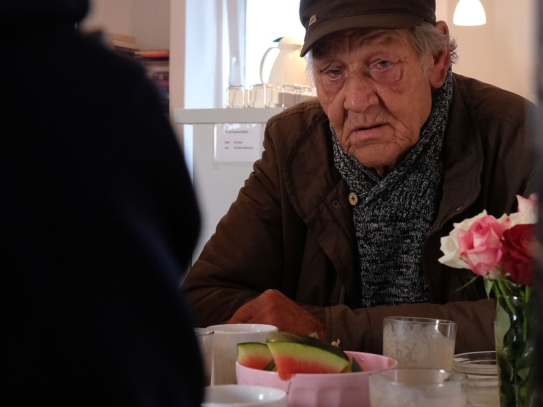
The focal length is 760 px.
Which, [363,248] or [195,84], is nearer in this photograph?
[363,248]

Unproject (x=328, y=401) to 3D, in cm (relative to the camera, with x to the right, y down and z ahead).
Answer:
(6, 21, 82)

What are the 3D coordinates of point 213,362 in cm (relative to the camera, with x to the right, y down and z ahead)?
(-8, 22, 104)

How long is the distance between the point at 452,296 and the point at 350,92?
0.54m

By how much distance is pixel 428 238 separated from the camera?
169 centimetres

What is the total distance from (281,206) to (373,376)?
3.79 ft

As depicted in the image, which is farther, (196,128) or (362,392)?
(196,128)

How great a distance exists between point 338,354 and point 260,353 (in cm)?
10

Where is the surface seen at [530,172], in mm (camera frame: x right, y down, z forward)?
(593, -71, 1715)

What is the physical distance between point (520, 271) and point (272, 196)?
3.78ft

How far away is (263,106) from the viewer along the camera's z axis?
322 cm

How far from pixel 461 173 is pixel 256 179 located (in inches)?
20.3

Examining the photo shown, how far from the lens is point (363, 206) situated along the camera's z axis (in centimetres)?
182

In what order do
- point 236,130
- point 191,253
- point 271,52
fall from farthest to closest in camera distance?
point 271,52
point 236,130
point 191,253

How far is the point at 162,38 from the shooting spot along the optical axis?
17.4 ft

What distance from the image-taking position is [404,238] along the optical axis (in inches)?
69.8

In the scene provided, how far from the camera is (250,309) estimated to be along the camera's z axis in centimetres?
141

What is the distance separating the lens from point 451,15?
4.43m

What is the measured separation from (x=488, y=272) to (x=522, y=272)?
64 mm

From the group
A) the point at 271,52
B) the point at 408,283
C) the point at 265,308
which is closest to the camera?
the point at 265,308

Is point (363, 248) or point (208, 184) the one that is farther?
point (208, 184)

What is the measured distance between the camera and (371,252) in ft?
5.83

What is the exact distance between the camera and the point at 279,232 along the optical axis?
188 centimetres
